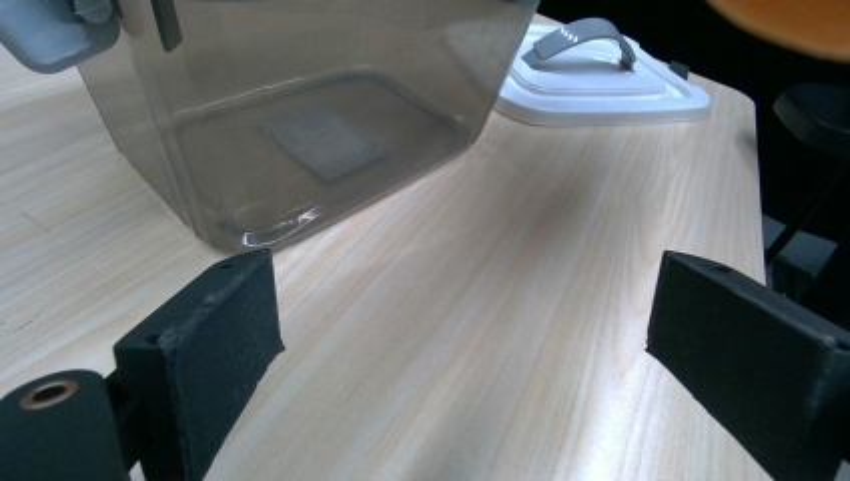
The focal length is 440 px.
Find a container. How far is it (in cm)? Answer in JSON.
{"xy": [285, 105], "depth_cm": 15.7}
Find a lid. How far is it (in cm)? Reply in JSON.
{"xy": [570, 85], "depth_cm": 36.1}
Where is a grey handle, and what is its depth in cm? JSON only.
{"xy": [588, 29], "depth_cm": 38.2}
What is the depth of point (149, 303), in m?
0.179
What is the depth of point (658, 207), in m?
0.291
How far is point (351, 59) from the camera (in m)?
0.165
